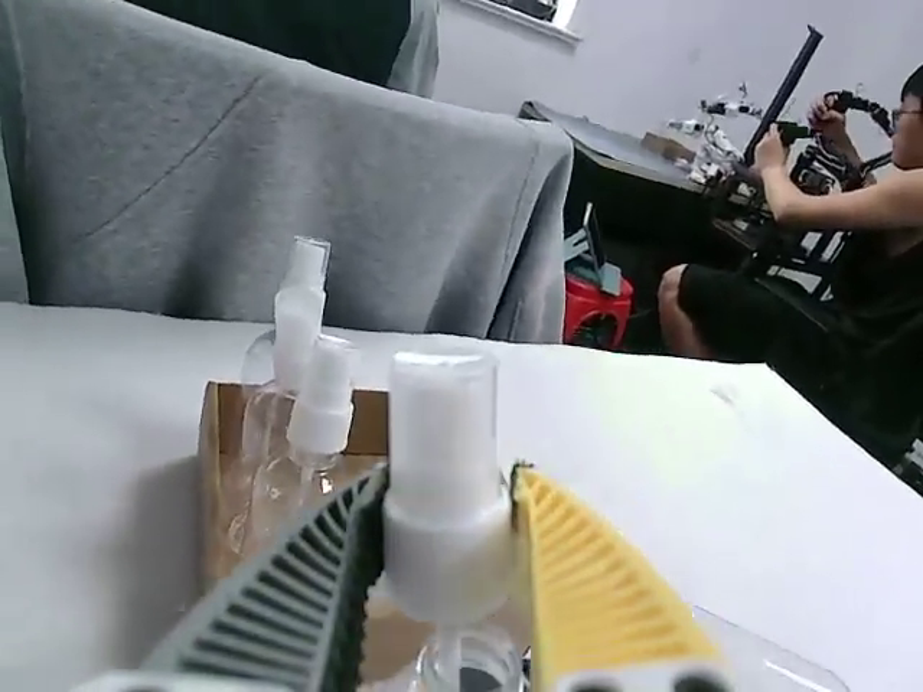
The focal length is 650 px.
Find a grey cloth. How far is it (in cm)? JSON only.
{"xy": [290, 160], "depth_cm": 46.3}
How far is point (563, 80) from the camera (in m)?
2.46
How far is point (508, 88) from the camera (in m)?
2.41
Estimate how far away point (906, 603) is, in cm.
44.7
